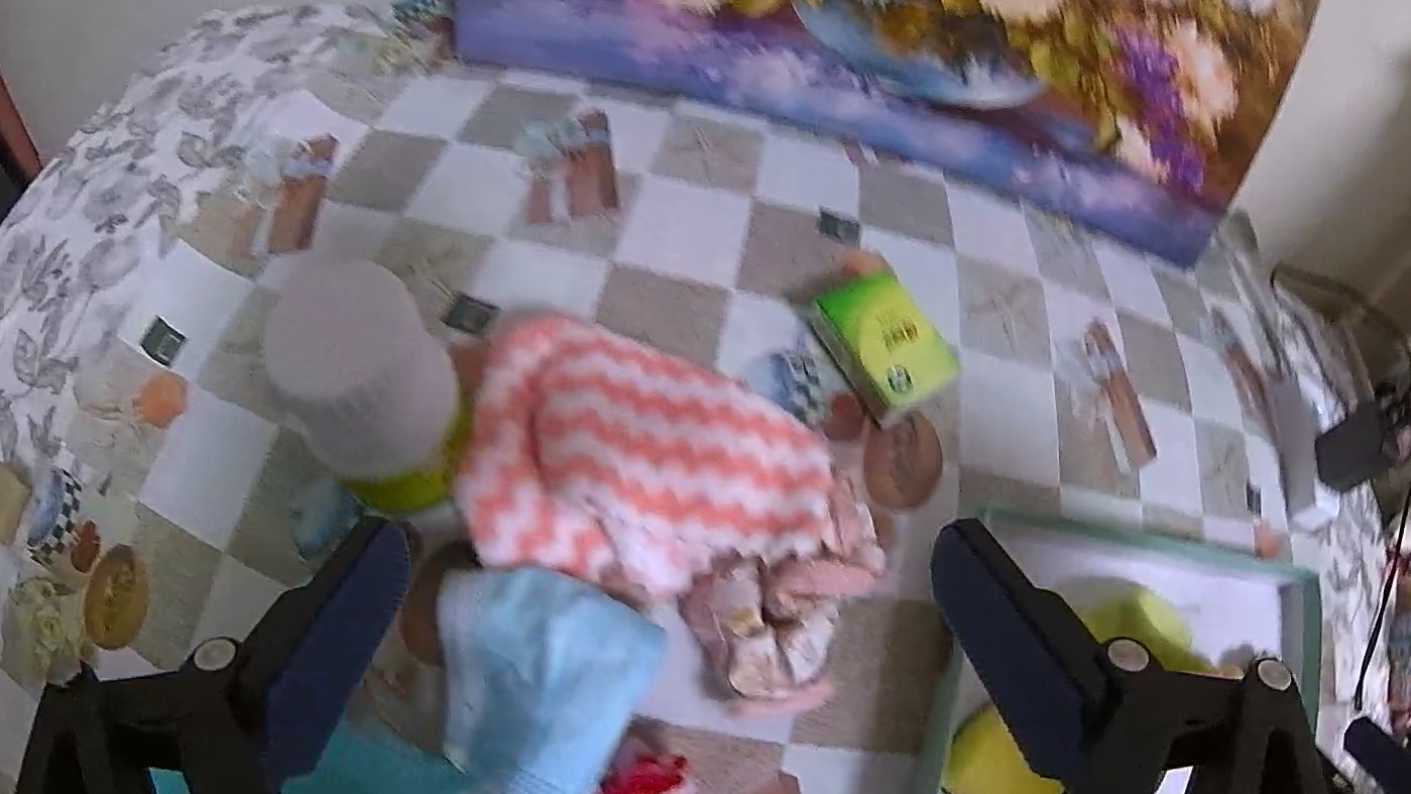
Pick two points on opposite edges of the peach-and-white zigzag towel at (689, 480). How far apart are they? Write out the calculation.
True size ≈ 13.3 cm
Endpoints: (473, 429), (831, 514)
Size in the image = √((831 − 473)² + (514 − 429)²) = 368 px
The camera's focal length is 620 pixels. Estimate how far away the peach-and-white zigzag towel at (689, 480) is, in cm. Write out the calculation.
Distance = focal length × true size ÷ size in the image = 620 × 13.3 ÷ 368 = 22.4 cm
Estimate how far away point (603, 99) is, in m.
0.382
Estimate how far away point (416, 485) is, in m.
0.197
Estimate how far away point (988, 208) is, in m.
0.360
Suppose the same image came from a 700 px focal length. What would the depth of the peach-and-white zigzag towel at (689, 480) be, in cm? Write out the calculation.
Distance = focal length × true size ÷ size in the image = 700 × 13.3 ÷ 368 = 25.3 cm
